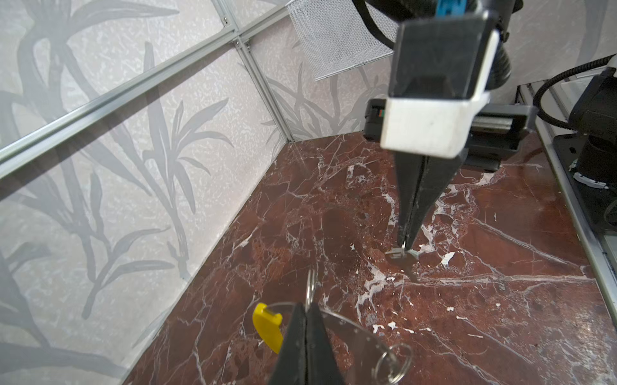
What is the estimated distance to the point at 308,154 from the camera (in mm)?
750

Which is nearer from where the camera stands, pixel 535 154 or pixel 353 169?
pixel 535 154

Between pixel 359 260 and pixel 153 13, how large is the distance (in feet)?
2.361

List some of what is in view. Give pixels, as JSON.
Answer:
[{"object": "small grey key", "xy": [401, 254]}, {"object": "keyring", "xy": [267, 328]}]

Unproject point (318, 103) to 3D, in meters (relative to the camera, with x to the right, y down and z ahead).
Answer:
(0.039, -0.302, 0.790)

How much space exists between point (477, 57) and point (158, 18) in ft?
2.386

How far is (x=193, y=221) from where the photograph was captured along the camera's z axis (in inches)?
23.79

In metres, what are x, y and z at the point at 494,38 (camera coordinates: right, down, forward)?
(0.066, -0.051, 0.077)

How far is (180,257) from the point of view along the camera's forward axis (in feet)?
1.881

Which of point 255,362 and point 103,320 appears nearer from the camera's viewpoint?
point 255,362

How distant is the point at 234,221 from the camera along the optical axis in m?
0.655

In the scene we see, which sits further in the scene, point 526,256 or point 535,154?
point 535,154

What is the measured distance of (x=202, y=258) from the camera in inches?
24.36

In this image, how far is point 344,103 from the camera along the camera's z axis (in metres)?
0.751

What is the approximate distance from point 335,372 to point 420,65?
3.96 inches

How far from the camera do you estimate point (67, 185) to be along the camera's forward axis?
0.409 m

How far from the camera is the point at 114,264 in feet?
1.519

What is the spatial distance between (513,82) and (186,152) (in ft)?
2.835
